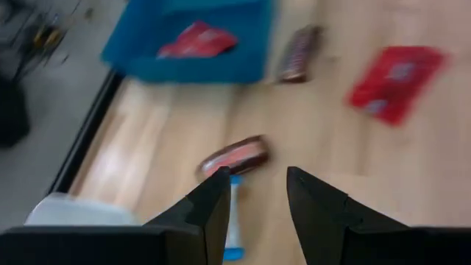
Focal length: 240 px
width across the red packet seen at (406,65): 59 millimeters
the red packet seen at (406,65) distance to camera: 274 millimeters
